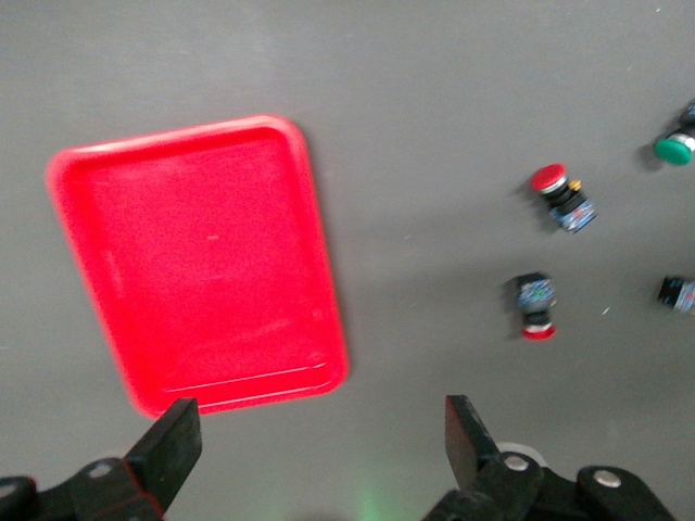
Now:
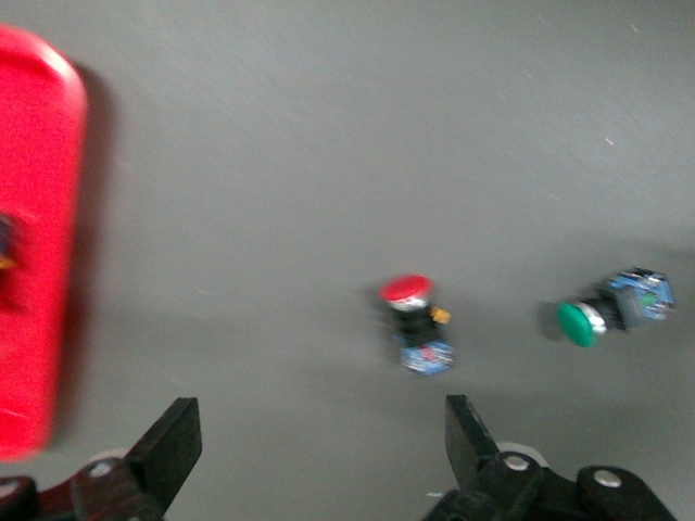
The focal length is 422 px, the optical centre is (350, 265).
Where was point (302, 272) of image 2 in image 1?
[471, 196]
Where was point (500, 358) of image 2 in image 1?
[624, 198]
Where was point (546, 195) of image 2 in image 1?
[622, 70]
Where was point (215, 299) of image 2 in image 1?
[419, 238]
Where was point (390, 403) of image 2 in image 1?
[557, 260]
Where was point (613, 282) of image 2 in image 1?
[690, 111]
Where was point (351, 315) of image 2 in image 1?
[512, 211]
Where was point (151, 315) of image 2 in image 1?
[380, 267]
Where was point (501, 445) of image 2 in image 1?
[643, 258]
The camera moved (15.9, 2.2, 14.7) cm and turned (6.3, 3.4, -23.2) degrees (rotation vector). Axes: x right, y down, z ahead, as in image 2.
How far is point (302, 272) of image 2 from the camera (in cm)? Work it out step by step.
Same point in image 1: (471, 196)
Lens distortion: small
Without the rotation = (471, 196) rotated by (-6.3, -3.4, 23.2) degrees = (452, 289)
Shift in x = 452 - 302 = 150 px
Pixels from centre = 452 - 350 = 102 px
Depth = (focal length * move right - pixels from centre * move ahead) / shift = (422 * 15.9 - 102 * 14.7) / 150 = (6709.8 - 1499.4) / 150 = 5210.4 / 150 = 34.7 cm
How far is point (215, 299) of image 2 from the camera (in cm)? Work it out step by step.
Same point in image 1: (419, 238)
Lens distortion: small
Without the rotation = (419, 238) rotated by (-6.3, -3.4, 23.2) degrees = (390, 307)
Shift in x = 390 - 215 = 175 px
Pixels from centre = 390 - 350 = 40 px
Depth = (focal length * move right - pixels from centre * move ahead) / shift = (422 * 15.9 - 40 * 14.7) / 175 = (6709.8 - 588) / 175 = 6121.8 / 175 = 35.0 cm
